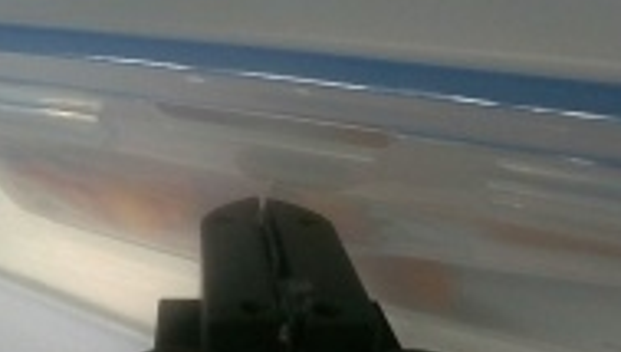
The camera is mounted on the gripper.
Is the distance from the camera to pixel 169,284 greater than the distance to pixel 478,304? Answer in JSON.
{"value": true}
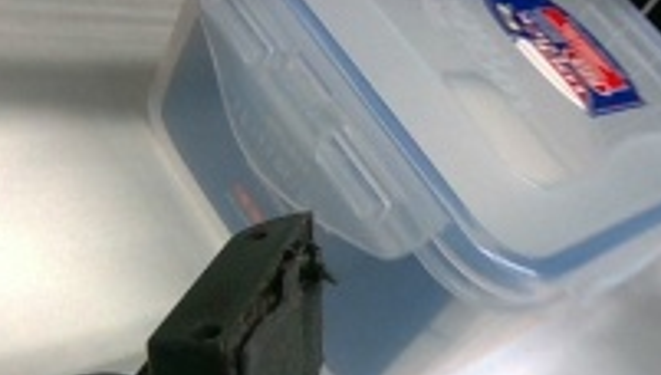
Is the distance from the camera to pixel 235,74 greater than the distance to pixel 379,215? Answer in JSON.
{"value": true}
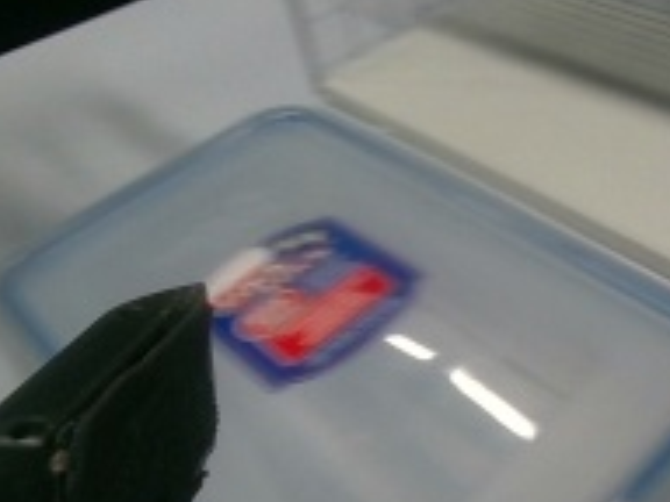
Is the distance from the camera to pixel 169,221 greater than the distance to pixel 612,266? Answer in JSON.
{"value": true}
